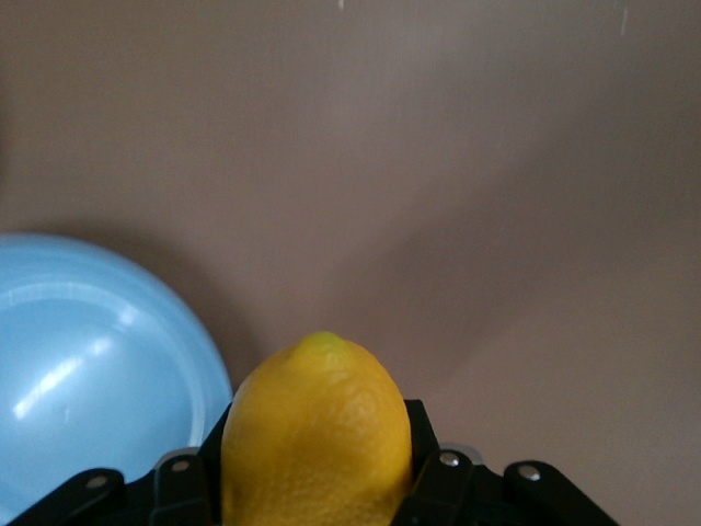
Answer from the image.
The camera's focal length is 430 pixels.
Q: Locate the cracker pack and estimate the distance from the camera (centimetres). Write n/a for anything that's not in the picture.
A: n/a
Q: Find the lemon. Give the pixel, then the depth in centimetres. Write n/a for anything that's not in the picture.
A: column 319, row 432, 11 cm
